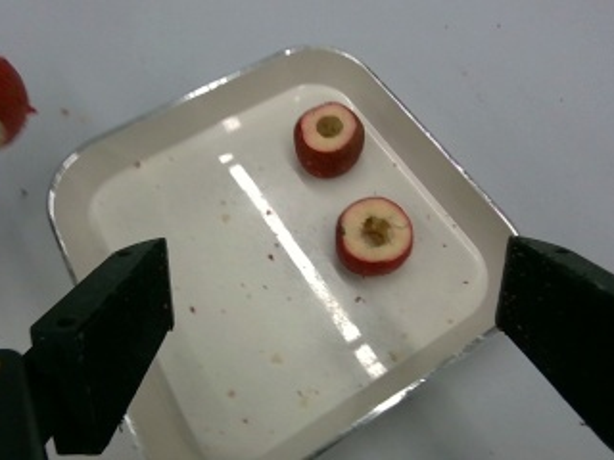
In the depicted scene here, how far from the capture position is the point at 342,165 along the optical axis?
174mm

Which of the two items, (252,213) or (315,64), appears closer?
(252,213)

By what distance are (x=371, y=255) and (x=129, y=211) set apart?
0.106 m

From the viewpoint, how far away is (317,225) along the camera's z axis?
6.90 inches

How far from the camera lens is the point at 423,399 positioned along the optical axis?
150 mm

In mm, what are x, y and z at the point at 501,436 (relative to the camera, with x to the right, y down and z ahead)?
(67, 71, 145)

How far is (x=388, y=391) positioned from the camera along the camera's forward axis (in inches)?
5.38

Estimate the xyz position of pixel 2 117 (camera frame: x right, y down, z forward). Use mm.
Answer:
(-86, -32, 115)

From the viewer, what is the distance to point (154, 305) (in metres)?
0.087

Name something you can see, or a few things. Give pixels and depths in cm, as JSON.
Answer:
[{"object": "shallow rectangular metal tray", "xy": [467, 206], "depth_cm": 16.9}]

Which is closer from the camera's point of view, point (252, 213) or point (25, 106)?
point (25, 106)

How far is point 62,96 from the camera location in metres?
0.211

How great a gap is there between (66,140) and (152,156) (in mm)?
47

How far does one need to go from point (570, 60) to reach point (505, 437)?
188mm

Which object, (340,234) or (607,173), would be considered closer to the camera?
(340,234)

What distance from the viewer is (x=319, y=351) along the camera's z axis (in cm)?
15.4

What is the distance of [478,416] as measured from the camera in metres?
0.147

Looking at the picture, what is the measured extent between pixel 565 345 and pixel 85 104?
0.224 meters
